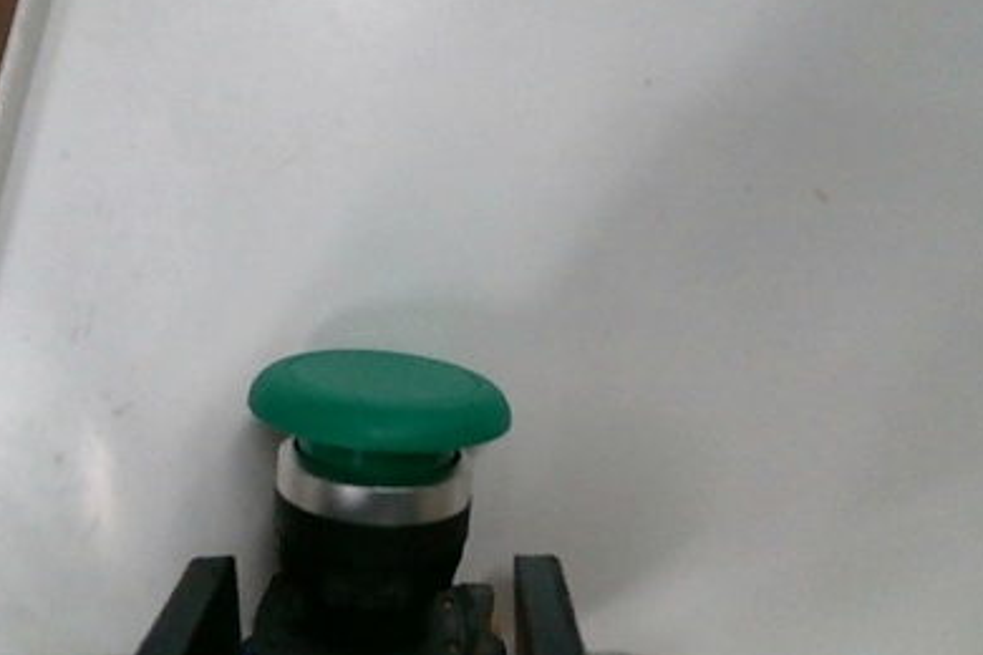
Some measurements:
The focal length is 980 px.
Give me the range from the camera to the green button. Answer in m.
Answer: Around 0.136 m
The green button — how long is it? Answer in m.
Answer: Around 0.037 m
